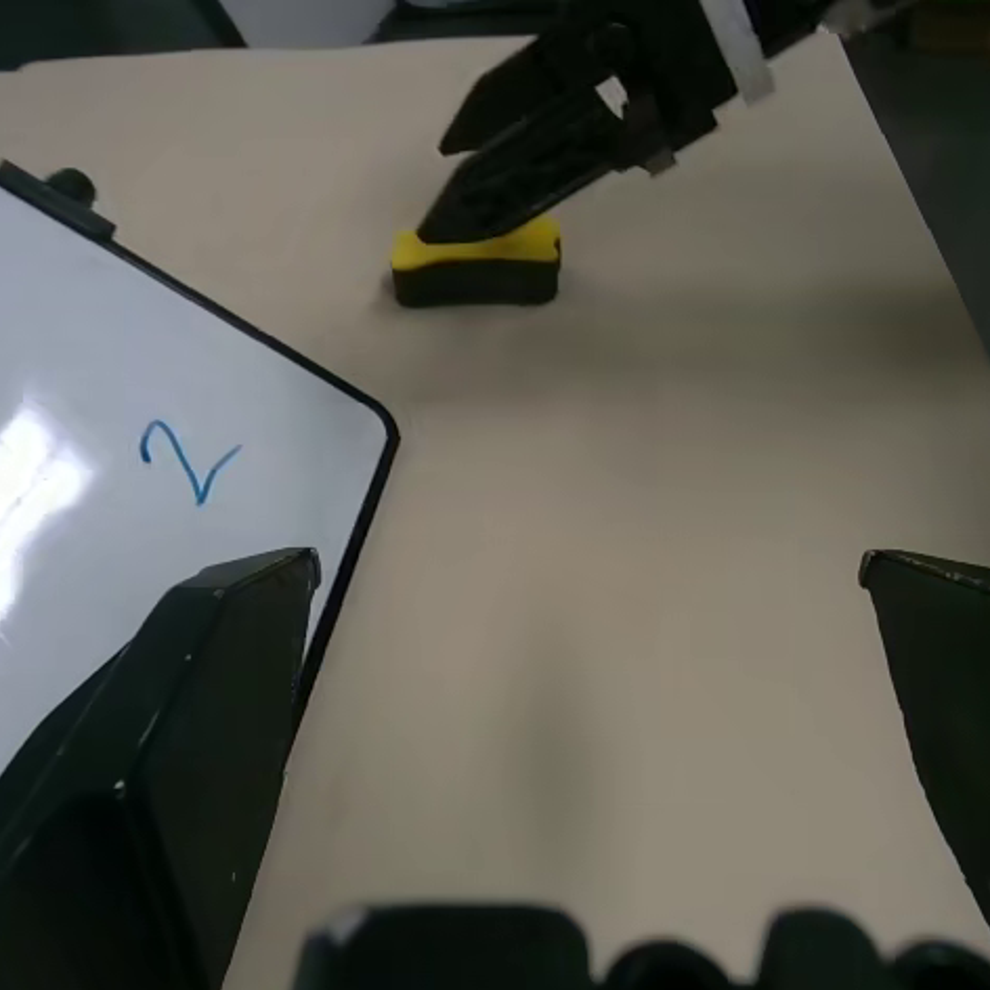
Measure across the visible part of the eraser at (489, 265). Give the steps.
Physical size ≈ 6.8 cm
Edge pixels: (394, 275), (561, 259)
Size in pixels = sqrt((561 - 394)^2 + (275 - 259)^2) = 168 px
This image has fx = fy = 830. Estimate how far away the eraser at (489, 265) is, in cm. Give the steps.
Distance from the camera = focal length * physical size / size in pixels = 830 * 6.8 / 168 = 33.6 cm
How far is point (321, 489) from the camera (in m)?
0.260
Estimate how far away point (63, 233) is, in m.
0.231
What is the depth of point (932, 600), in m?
0.089
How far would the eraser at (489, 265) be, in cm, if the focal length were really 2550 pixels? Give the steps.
Distance from the camera = focal length * physical size / size in pixels = 2550 * 6.8 / 168 = 103.2 cm
